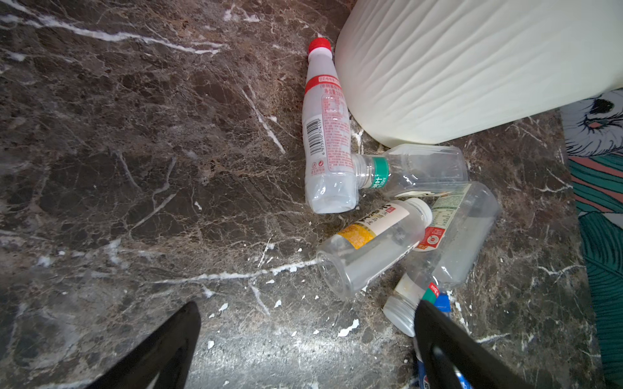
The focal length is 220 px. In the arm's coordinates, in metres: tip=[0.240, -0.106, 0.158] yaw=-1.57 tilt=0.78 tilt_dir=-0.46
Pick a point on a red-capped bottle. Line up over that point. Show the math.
Red-capped bottle: pixel (327, 135)
Going straight down, the gripper lands at: (249, 269)
Error right in the image ≈ 0.061 m
Error up in the image ≈ 0.127 m
Image right, in the arm's axes = (cos(yaw), sin(yaw)) = (cos(-1.57), sin(-1.57)) = (0.001, -1.000)
Image up, in the arm's axes = (-sin(yaw), cos(yaw)) = (1.000, 0.001)
Move = error right × image right + error up × image up = 0.061 × (0.001, -1.000) + 0.127 × (1.000, 0.001) = (0.127, -0.061) m
New position = tip + move = (0.240, -0.106) + (0.127, -0.061) = (0.367, -0.167) m
Length of the move = √(0.127² + (-0.061)²) = 0.141 m
Lined up before the move (within 0.02 m)? 0.141 ≥ 0.02, so no
